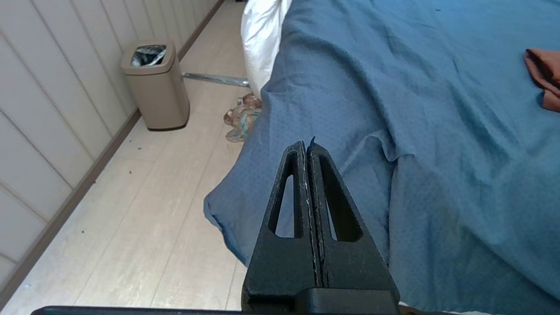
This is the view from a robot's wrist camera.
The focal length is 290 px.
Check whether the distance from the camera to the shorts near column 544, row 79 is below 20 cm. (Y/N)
N

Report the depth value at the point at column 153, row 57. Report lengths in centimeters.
107.7 cm

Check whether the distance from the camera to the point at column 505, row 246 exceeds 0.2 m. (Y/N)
Y

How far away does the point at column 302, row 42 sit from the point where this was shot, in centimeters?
49.4 cm

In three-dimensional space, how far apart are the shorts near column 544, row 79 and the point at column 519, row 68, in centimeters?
4.2 cm

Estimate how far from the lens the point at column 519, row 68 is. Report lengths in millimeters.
448 mm

